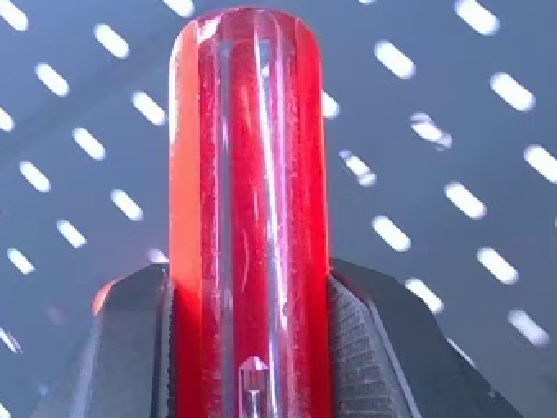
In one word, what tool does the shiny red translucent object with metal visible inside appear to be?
Screwdriver

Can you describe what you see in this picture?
A red, see-through plastic handle, which looks like a screwdriver's, is between two dark gripper fingers in front of a grey surface full of bright slots.

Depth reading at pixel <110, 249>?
20.1 centimetres.

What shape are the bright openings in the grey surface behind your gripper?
They are short, elongated slots with rounded ends.

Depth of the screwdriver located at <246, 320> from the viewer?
8.3 centimetres.

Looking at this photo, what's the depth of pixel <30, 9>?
18.3 centimetres.

